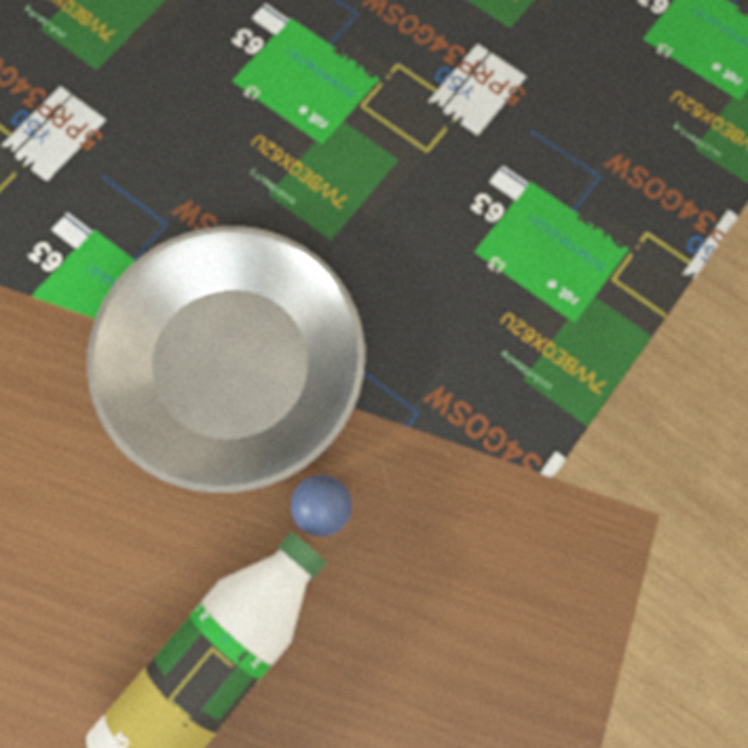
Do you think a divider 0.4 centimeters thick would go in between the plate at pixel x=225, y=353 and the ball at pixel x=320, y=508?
Yes
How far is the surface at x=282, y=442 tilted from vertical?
About 60 deg
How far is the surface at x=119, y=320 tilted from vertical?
About 56 deg
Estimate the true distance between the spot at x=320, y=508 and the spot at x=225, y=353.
About 13.5 centimeters
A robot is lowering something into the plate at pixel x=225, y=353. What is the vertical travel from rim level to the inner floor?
About 2.1 centimeters
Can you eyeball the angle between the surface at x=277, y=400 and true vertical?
About 90 deg
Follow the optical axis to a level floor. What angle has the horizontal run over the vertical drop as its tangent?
About 15 deg
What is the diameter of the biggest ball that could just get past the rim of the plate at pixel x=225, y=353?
About 17.8 centimeters
